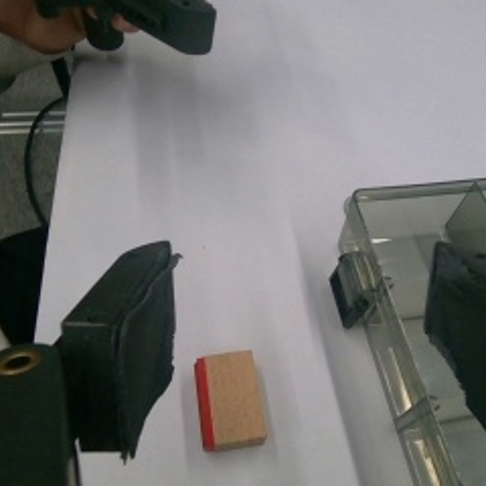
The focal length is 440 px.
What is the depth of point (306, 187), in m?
0.259
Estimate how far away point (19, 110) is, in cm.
122.5
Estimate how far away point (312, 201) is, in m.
0.253
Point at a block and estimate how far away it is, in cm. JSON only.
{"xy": [231, 399], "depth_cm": 17.3}
